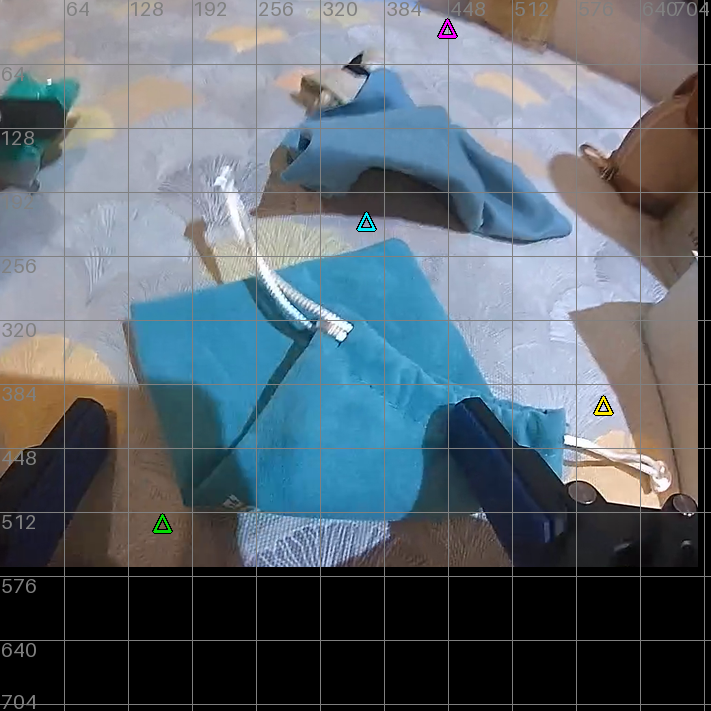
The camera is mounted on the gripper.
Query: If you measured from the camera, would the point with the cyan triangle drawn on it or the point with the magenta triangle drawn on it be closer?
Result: the point with the cyan triangle drawn on it
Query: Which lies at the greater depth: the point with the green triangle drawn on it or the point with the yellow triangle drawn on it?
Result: the point with the yellow triangle drawn on it
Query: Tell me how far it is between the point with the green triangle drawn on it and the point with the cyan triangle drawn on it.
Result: 0.124 m
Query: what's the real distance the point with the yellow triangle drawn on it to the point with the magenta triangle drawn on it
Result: 0.323 m
